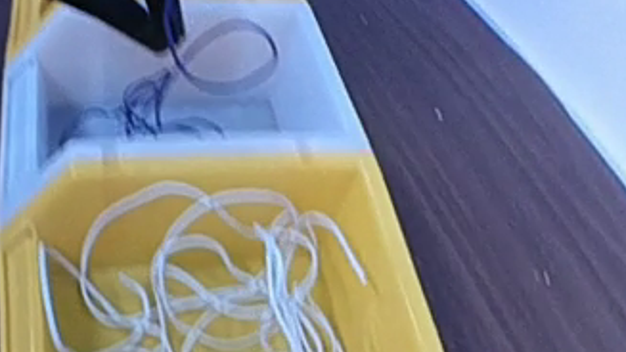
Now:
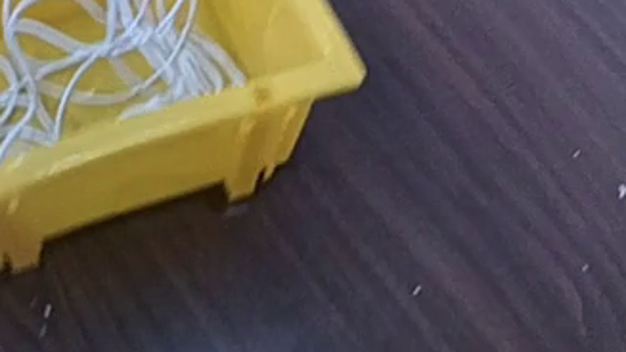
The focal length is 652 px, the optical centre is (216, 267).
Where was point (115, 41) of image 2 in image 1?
[241, 295]
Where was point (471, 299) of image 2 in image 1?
out of view
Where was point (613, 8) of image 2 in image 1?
out of view
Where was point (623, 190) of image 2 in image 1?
out of view
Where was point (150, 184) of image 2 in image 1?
out of view
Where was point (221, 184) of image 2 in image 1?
out of view
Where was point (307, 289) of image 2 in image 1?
out of view
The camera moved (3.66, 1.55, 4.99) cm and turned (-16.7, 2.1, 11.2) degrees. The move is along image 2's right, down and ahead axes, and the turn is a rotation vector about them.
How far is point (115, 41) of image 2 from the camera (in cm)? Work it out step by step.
Match in image 1: (241, 295)
Lens distortion: too large to triangulate
Depth ≈ 26.3 cm
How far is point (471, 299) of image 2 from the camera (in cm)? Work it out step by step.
Match in image 1: out of view, so can't triangulate
Depth ≈ 26.2 cm
